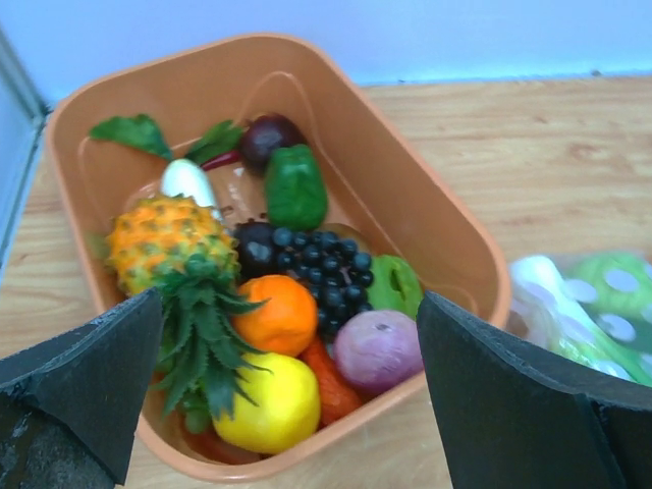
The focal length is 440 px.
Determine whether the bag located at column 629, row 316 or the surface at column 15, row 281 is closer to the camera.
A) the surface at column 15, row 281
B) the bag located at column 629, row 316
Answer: B
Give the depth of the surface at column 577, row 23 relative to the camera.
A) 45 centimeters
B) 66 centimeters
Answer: B
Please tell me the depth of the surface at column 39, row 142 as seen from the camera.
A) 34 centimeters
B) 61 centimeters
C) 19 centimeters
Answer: B
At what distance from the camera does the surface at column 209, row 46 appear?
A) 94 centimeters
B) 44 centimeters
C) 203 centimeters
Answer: B
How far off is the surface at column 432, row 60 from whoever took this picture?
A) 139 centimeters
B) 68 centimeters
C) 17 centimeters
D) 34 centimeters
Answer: B
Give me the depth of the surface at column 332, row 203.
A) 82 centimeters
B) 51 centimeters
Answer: B
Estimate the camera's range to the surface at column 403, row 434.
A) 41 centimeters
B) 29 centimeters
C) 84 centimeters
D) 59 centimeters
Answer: A
